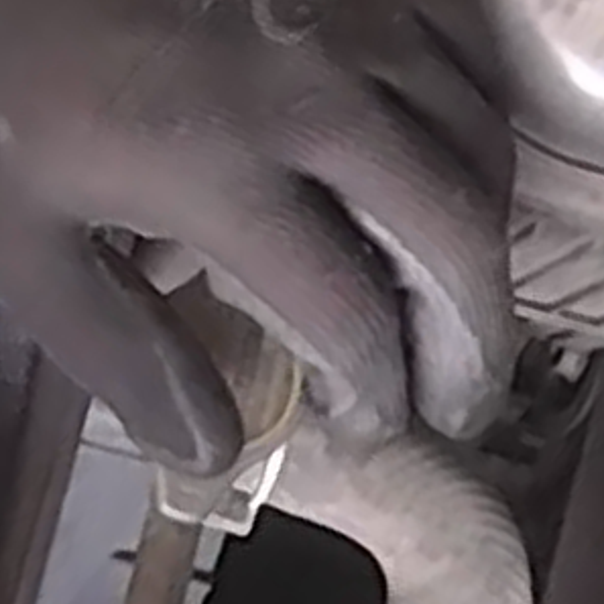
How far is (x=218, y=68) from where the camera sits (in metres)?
0.27

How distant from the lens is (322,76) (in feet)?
0.90

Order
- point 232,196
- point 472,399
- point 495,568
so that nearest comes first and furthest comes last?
point 232,196 < point 472,399 < point 495,568

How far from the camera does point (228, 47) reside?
0.27 m

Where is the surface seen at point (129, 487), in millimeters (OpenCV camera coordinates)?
(-60, 64, 507)

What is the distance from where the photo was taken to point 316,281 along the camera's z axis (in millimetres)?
272

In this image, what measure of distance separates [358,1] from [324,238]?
0.05 metres

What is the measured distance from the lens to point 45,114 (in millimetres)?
277

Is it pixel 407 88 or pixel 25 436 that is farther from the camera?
pixel 25 436

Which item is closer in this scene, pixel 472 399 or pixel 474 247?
pixel 474 247

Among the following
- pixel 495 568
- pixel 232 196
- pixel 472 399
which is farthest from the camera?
pixel 495 568

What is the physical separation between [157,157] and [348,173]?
0.119 ft

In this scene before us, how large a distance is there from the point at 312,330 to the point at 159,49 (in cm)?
6.0

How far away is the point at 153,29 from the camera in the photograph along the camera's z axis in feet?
0.90

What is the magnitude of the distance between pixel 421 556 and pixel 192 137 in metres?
0.19

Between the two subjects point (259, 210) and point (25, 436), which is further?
point (25, 436)

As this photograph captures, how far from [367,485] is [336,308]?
0.15 m

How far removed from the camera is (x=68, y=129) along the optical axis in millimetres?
275

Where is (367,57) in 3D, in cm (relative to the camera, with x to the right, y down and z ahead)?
(1.3, -4.7, 28.0)

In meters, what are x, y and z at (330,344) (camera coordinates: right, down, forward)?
(0.005, 0.008, 0.275)

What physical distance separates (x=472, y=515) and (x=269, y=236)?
17.4cm

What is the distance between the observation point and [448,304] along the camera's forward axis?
0.941 ft

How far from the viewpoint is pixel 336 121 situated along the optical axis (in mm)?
273
